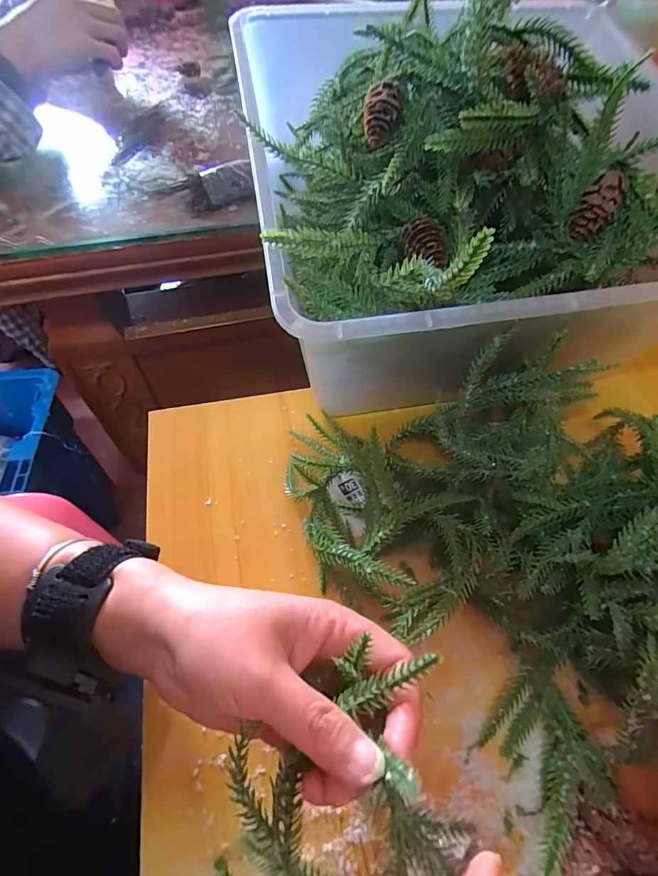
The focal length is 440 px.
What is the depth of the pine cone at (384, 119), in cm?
25.1
